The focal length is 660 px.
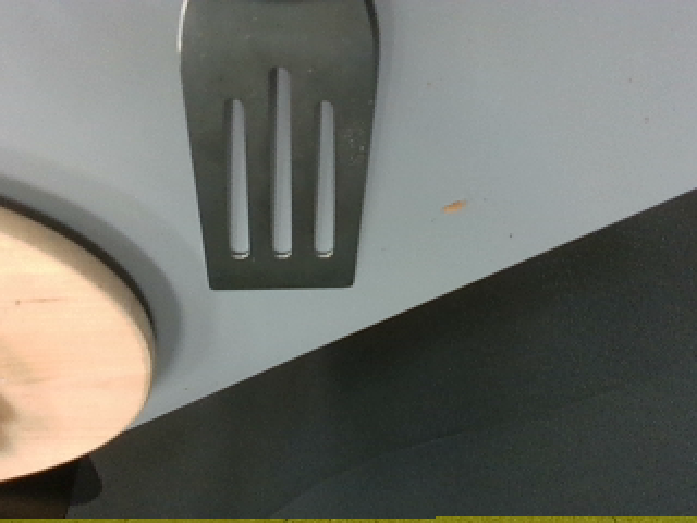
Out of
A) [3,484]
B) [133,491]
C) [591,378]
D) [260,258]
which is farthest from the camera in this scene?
[133,491]

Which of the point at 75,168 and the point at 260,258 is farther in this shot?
the point at 260,258

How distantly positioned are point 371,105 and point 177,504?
345 millimetres

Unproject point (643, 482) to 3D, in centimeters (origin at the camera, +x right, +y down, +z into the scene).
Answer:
(12.4, 9.8, 29.3)

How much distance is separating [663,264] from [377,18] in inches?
10.78

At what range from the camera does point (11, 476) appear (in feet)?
0.708

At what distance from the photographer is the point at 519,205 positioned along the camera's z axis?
0.184m

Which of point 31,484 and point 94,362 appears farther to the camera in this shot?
point 31,484

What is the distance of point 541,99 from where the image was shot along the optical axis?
16.3 cm

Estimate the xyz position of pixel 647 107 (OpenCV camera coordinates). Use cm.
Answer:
(7.2, -3.7, 16.7)

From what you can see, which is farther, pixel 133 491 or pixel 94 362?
pixel 133 491

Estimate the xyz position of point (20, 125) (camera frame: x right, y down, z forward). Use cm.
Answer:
(-7.9, -3.1, 15.7)

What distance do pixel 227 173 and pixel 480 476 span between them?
0.226m

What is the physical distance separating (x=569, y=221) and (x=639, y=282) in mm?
196

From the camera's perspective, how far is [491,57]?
15.5 cm

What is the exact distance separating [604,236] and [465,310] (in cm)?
9.2

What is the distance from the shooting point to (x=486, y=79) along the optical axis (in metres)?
0.158

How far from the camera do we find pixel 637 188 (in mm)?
184

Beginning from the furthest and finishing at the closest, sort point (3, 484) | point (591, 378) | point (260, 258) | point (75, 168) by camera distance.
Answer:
point (591, 378) → point (3, 484) → point (260, 258) → point (75, 168)

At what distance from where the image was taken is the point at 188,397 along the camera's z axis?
0.228 meters

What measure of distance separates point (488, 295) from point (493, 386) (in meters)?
0.063

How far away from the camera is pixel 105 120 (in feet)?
0.517

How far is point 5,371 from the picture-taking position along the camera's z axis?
0.184m
